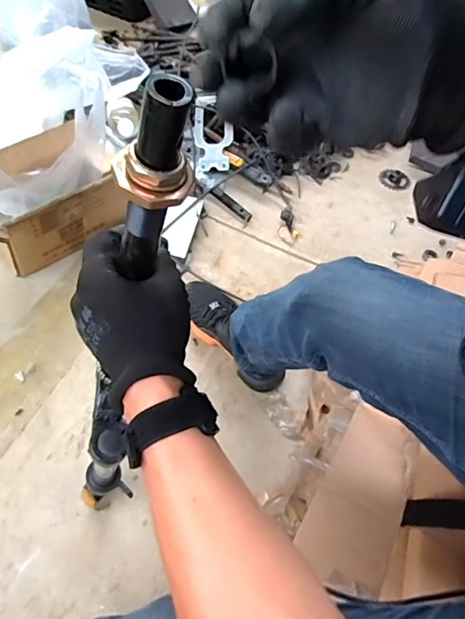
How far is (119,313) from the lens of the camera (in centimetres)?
29.8

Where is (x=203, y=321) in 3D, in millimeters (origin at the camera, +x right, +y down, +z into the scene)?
(-57, 24, 888)

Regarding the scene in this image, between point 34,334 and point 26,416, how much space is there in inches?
7.33

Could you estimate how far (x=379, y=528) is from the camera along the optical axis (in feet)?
1.89

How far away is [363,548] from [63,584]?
438 millimetres

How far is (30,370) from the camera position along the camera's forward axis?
34.06 inches

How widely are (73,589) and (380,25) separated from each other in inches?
30.44

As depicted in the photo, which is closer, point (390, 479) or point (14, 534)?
point (390, 479)

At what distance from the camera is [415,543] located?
501mm

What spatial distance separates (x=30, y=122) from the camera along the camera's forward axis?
1.14 meters

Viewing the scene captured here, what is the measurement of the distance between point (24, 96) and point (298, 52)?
3.682ft

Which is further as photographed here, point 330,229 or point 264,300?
point 330,229

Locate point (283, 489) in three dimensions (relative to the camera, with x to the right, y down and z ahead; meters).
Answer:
(0.083, 0.297, 0.757)

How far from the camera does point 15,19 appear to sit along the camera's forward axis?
1.30 metres

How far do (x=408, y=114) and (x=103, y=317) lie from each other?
214 millimetres

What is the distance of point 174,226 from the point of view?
1.05 metres

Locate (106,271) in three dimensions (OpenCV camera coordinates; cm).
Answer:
(-8.8, -2.6, 31.4)

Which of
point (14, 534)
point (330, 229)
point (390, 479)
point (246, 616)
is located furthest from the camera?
point (330, 229)

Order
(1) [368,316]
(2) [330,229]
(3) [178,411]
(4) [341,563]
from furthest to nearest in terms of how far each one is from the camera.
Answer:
(2) [330,229], (4) [341,563], (1) [368,316], (3) [178,411]

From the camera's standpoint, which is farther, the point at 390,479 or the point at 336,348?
the point at 390,479

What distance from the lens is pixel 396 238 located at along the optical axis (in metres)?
1.16

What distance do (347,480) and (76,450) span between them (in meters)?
0.46

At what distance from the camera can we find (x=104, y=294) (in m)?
0.30
